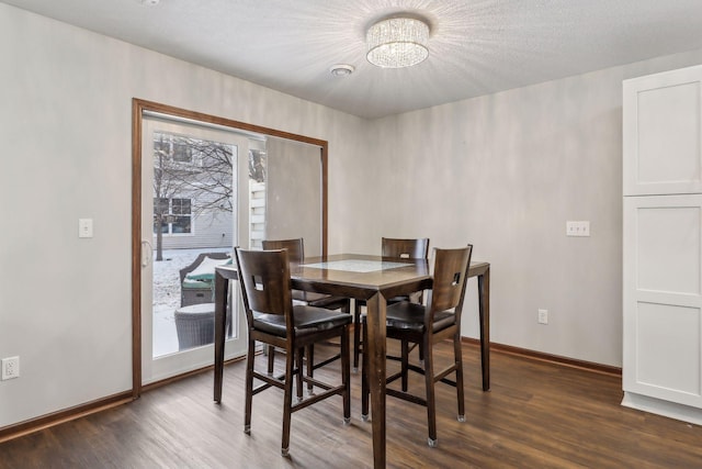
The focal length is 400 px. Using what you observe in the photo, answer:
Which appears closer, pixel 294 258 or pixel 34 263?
pixel 34 263

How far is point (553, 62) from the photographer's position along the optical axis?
9.78ft

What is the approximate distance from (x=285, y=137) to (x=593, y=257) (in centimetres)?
281

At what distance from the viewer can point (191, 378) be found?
3020 mm

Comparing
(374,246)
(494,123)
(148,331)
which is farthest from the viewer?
(374,246)

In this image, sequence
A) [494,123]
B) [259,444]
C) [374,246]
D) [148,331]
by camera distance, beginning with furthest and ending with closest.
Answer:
[374,246] → [494,123] → [148,331] → [259,444]

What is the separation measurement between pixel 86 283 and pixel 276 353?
1659 millimetres

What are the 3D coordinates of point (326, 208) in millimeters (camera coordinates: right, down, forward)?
(-257, -274, 4168)

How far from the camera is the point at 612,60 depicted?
2.95 metres

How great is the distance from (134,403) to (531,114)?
377 centimetres

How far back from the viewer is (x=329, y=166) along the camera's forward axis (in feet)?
13.8

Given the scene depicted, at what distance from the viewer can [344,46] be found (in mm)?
2707

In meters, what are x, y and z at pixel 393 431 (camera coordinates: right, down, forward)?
(0.24, 1.10, 2.23)

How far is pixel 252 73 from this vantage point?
319cm

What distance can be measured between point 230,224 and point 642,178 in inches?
118

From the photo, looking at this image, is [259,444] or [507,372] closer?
[259,444]

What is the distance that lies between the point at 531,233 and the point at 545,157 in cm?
66

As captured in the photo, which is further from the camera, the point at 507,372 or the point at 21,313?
the point at 507,372

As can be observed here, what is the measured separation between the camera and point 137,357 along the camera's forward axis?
2688 millimetres

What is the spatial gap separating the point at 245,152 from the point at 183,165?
0.55 m

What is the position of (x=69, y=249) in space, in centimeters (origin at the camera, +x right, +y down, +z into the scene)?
(-170, 9, 242)

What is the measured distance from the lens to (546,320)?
3.42 meters

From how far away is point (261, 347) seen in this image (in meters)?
3.61
